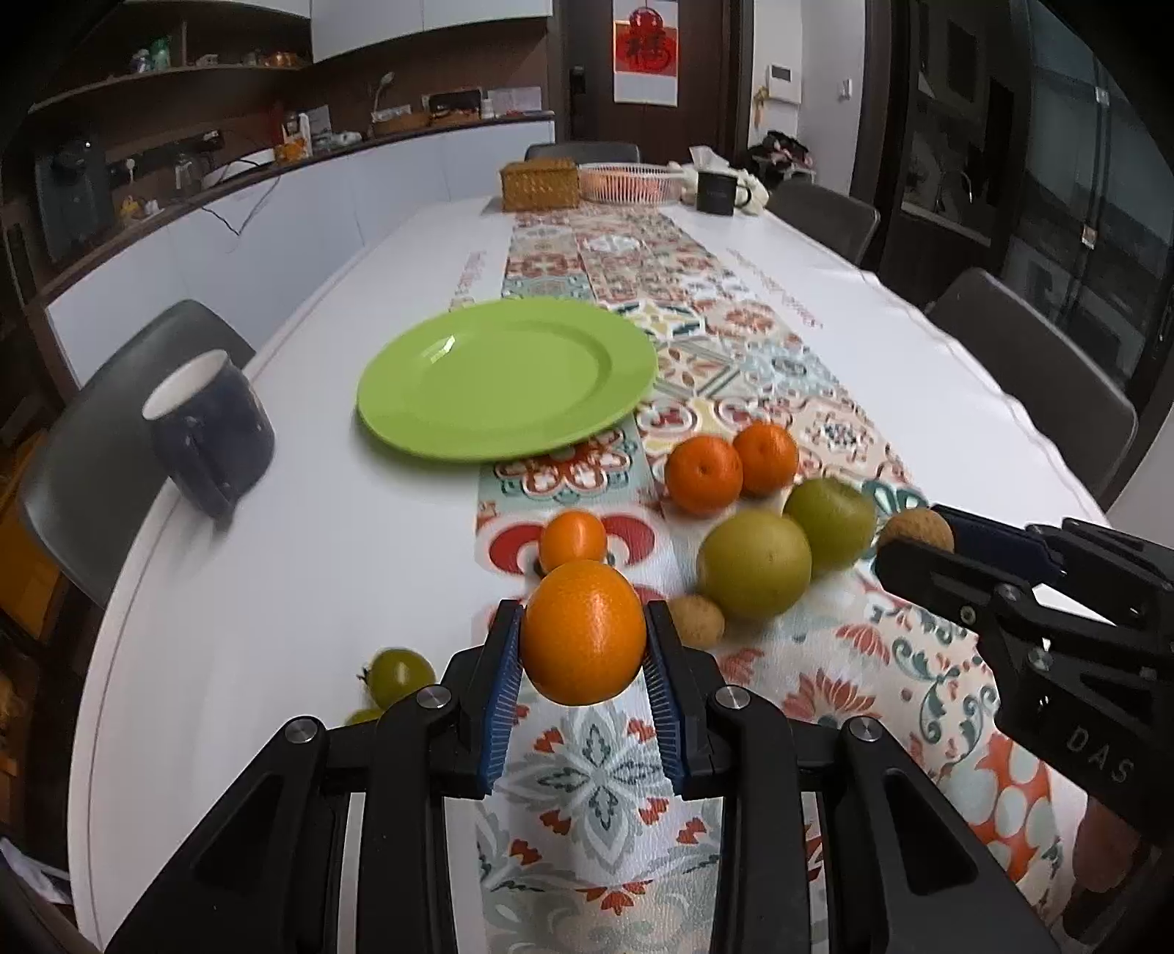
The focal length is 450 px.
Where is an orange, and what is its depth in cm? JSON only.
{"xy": [580, 647], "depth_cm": 10.0}
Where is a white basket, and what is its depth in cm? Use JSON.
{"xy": [621, 183], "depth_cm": 79.3}
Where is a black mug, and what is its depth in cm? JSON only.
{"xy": [205, 419], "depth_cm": 20.7}
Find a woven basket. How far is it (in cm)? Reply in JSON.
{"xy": [536, 183], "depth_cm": 74.4}
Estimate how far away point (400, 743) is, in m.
0.06
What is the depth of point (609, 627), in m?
0.10
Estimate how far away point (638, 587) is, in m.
0.21
